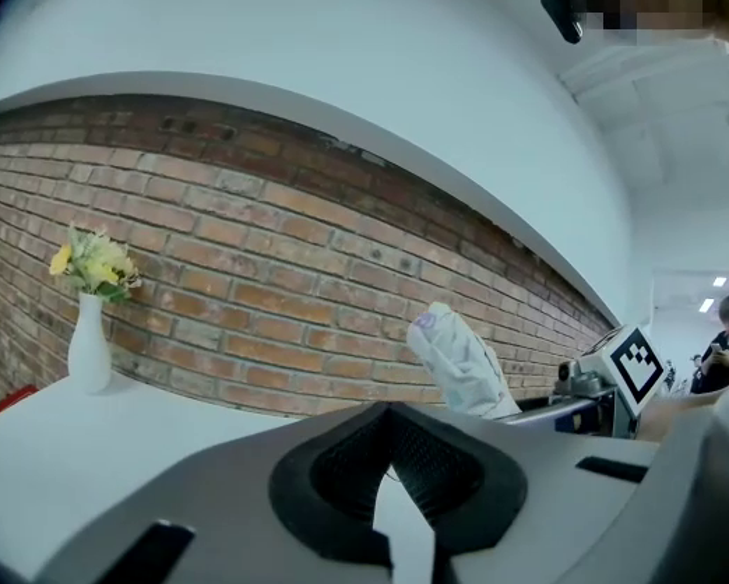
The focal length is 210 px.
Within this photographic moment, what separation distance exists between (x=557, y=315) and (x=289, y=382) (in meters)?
1.19

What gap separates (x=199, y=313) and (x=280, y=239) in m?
0.24

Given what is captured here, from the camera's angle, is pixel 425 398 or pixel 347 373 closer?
pixel 347 373

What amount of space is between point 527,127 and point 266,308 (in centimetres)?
100.8

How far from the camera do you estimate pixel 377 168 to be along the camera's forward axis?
51.0 cm

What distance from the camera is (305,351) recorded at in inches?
18.60

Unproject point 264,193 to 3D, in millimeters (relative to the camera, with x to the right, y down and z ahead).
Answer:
(-227, -222, 438)

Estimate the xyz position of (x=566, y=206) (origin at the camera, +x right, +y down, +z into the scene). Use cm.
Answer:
(79.5, -35.9, 59.8)

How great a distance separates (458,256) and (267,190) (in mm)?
541

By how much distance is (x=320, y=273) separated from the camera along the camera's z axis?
1.577 ft

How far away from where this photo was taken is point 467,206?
0.60 metres

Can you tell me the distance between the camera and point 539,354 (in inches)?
29.88

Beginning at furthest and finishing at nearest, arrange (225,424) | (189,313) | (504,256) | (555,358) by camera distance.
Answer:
(555,358)
(504,256)
(189,313)
(225,424)

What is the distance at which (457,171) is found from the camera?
0.43 m

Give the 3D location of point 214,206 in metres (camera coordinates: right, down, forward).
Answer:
(-0.334, -0.191, 0.406)

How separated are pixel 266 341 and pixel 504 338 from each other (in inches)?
30.56

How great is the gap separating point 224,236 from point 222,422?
39.7 centimetres

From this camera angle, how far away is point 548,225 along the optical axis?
54.6 centimetres

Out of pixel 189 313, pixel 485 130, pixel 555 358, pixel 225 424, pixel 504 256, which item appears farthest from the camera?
pixel 555 358

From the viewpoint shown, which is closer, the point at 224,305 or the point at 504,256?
the point at 224,305

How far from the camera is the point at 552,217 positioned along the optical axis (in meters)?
0.56

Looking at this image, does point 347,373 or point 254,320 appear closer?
point 254,320

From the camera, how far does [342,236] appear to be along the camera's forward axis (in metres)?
0.49
